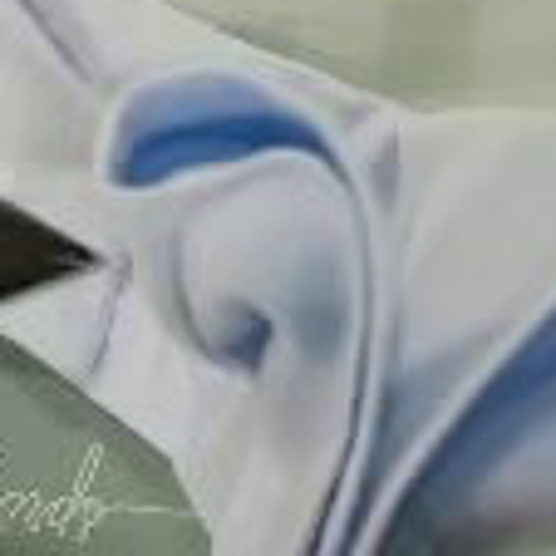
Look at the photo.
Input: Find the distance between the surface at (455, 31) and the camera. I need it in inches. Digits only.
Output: 17.5
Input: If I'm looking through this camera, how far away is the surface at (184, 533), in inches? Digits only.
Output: 18.3
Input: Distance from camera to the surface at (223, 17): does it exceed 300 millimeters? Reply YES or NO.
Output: YES
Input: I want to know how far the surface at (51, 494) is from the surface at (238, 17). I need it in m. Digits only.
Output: 0.226
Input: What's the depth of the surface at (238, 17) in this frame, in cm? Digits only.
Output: 49.9
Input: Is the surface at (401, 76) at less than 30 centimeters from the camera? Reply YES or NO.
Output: NO
